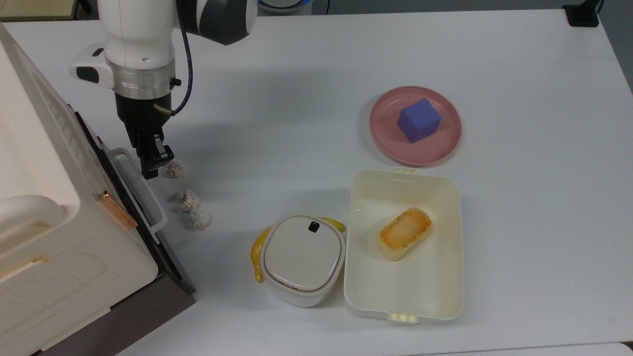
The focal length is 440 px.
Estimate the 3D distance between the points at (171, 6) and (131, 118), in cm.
16.8
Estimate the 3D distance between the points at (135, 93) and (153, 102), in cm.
4.3
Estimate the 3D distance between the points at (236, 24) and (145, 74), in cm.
13.5
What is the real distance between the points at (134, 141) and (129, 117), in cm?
8.0
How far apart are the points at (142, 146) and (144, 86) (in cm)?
12.5
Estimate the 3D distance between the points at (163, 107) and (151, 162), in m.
0.094
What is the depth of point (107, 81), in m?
0.570
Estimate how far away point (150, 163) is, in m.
0.669
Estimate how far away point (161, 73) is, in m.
0.571
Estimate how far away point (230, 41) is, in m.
0.616
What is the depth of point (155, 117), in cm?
61.8
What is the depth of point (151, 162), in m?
0.661
